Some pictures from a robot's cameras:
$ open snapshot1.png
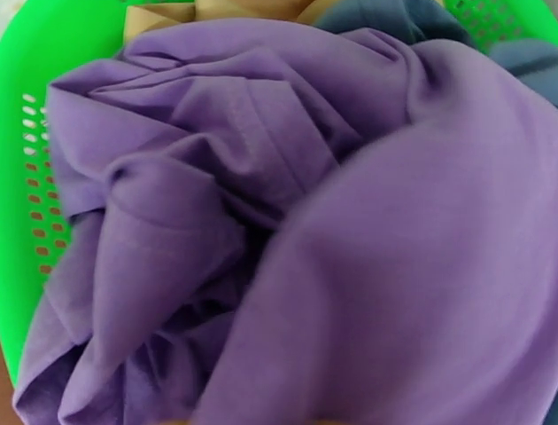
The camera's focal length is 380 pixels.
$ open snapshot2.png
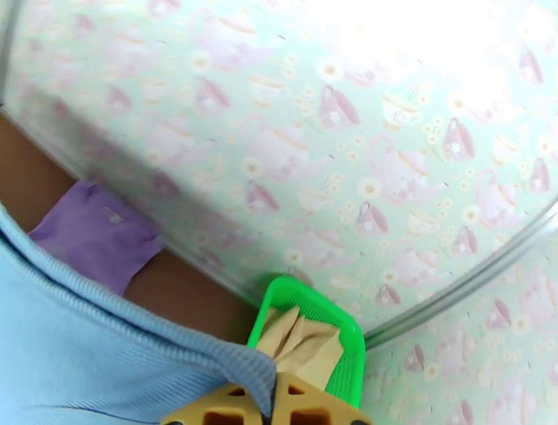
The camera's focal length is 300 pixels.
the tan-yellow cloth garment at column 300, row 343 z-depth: 55.6 centimeters
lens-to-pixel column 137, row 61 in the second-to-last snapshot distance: 12.3 centimeters
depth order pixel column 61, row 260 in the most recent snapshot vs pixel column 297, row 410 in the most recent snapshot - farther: pixel column 61, row 260 in the most recent snapshot
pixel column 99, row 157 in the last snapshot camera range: 52.8 centimeters
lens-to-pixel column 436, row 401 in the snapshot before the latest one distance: 8.4 centimeters
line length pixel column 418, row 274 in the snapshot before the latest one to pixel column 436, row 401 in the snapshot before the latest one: 3.6 centimeters
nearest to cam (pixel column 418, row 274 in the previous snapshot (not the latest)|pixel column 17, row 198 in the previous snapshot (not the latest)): pixel column 418, row 274 in the previous snapshot (not the latest)
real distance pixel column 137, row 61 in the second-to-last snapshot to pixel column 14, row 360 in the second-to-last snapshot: 11.6 centimeters
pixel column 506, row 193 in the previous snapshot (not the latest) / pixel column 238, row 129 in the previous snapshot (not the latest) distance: 8.0 centimeters
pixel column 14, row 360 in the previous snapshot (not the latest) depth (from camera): 9.4 centimeters
